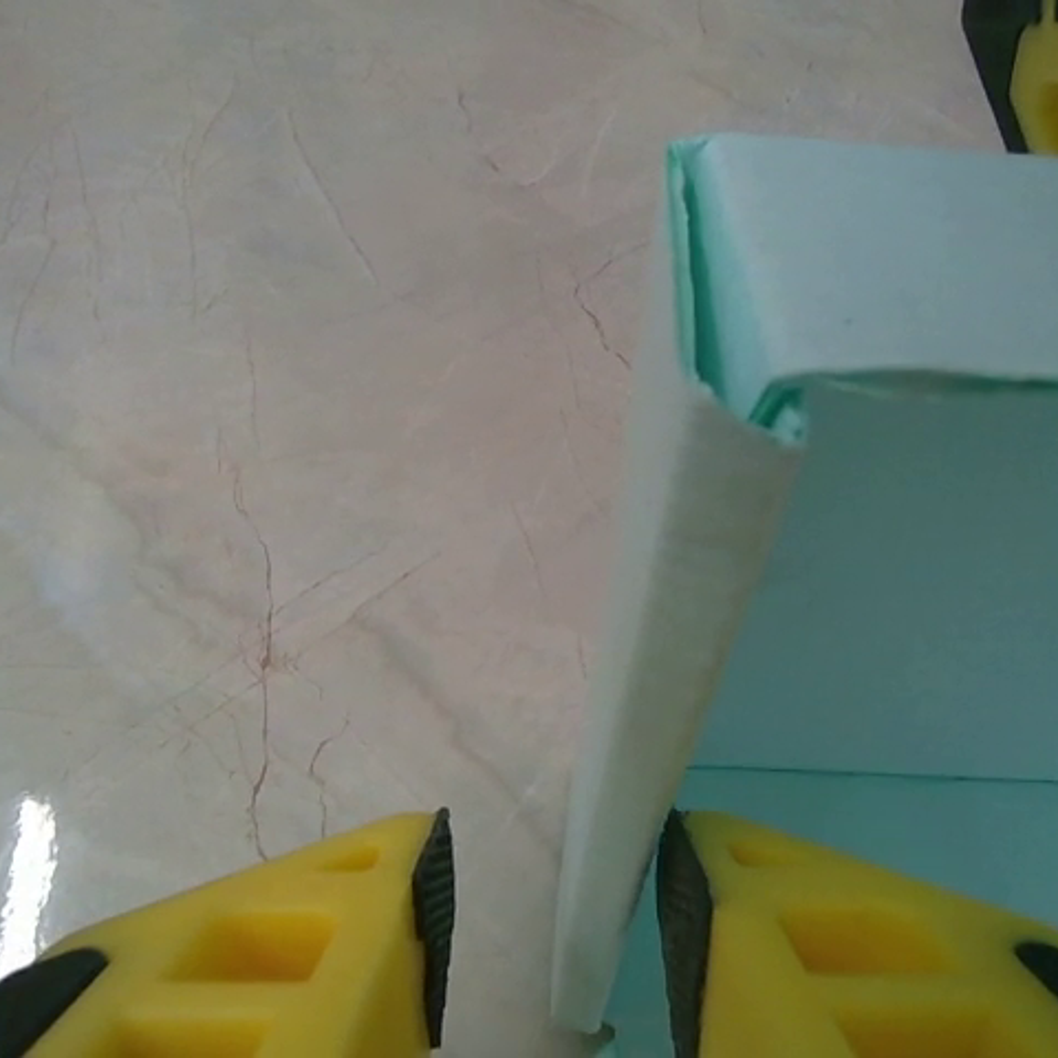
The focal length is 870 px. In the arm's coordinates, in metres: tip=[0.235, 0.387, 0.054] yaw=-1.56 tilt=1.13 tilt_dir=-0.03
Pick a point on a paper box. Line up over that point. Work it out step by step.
Paper box: at (675, 596)
Where the gripper would land: (556, 858)
Offset right in the image ≈ 0.004 m
Offset up in the image ≈ 0.003 m
Image right, in the arm's axes = (cos(yaw), sin(yaw)) = (cos(-1.56), sin(-1.56)) = (0.011, -1.000)
Image up, in the arm's axes = (-sin(yaw), cos(yaw)) = (1.000, 0.011)
Move = offset right * image right + offset up * image up = 0.004 * (0.011, -1.000) + 0.003 * (1.000, 0.011) = (0.003, -0.004) m
New position = tip + move = (0.235, 0.387) + (0.003, -0.004) = (0.238, 0.383) m
Length of the move = sqrt(0.003^2 + (-0.004)^2) = 0.005 m
Lined up before moving (within 0.02 m)? 0.005 < 0.02, so yes
